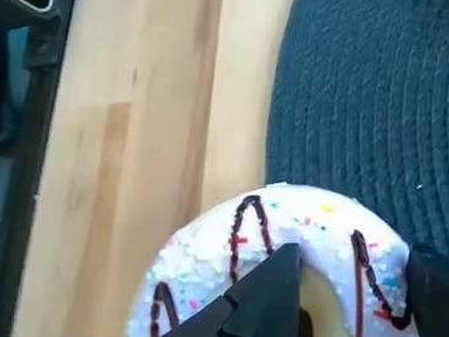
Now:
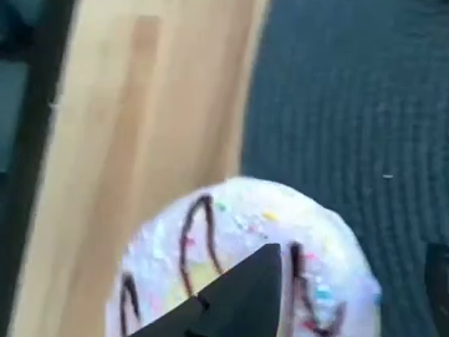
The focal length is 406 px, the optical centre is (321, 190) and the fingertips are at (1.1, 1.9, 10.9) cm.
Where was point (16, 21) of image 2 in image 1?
[17, 118]
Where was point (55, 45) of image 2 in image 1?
[36, 141]
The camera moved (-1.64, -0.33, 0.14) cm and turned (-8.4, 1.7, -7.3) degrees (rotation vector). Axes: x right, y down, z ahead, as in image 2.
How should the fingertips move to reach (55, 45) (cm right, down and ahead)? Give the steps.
Same point in image 1: (36, 141)
Lens distortion: small
With the camera's turn undone = (36, 141) rotated by (8.4, -1.7, 7.3) degrees = (20, 38)
Shift in x = 20 - 55 = -35 px
Pixels from centre = 20 - 321 = -301 px
Depth = (focal length * move right - pixels from centre * move ahead) / shift = (406 * (-1.64) - (-301) * 0.14) / (-35) = (-665.84 - (-42.14)) / (-35) = -623.7 / (-35) = 17.8 cm
Right of the camera: about -11.8 cm
Down from the camera: about -6.5 cm
From the fingertips = (right, down, depth) - fingertips = (-11.8, -6.5, 17.8) - (1.1, 1.9, 10.9) = (-12.9, -8.4, 6.9) cm
Between the fingers? no
